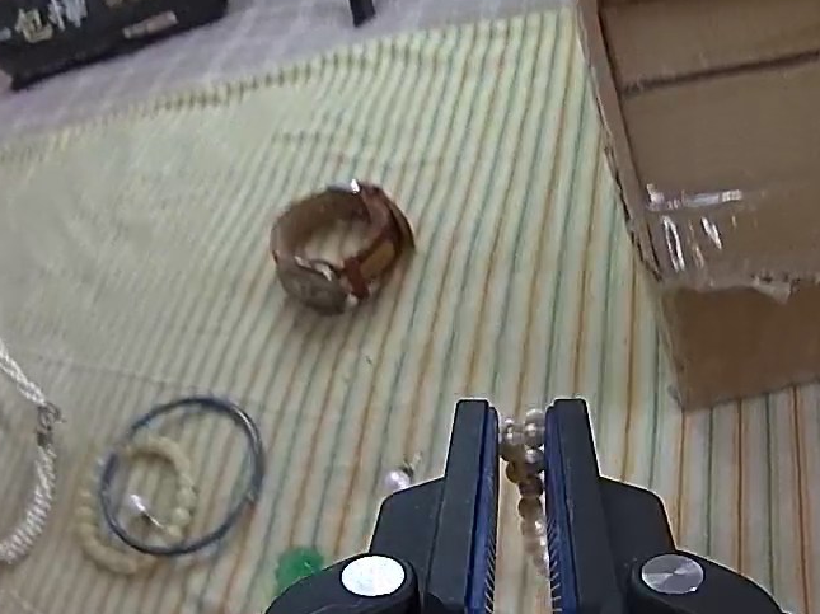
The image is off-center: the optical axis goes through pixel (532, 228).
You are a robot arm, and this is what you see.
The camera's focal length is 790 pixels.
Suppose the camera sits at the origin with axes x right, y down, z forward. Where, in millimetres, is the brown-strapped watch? (-76, 25, 303)
